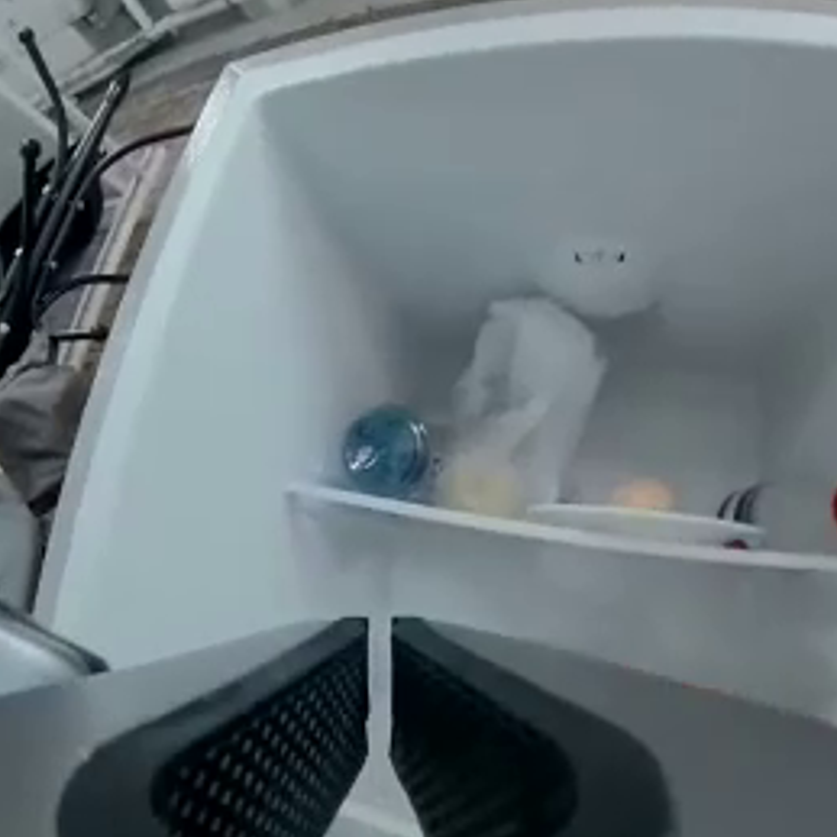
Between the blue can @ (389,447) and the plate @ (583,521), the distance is 14.3 centimetres.
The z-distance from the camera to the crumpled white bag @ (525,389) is 39.4 centimetres.
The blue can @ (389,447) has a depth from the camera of 35.3 centimetres.
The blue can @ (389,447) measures 6.7 centimetres across.
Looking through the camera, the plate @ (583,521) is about 27.9 centimetres away.
